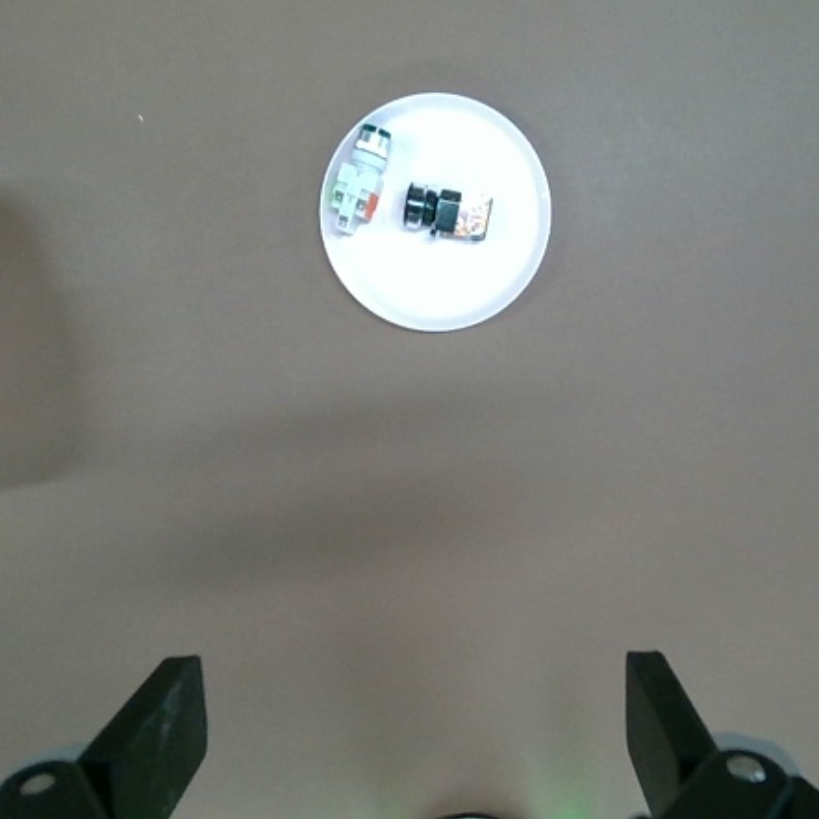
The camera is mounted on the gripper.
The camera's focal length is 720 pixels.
Query: Width of the pale pink plate @ <440, 299> please.
Result: around 0.186 m
Query: need distance the small green-and-white component @ <358, 182> to the orange switch @ <445, 212>
Result: around 0.072 m
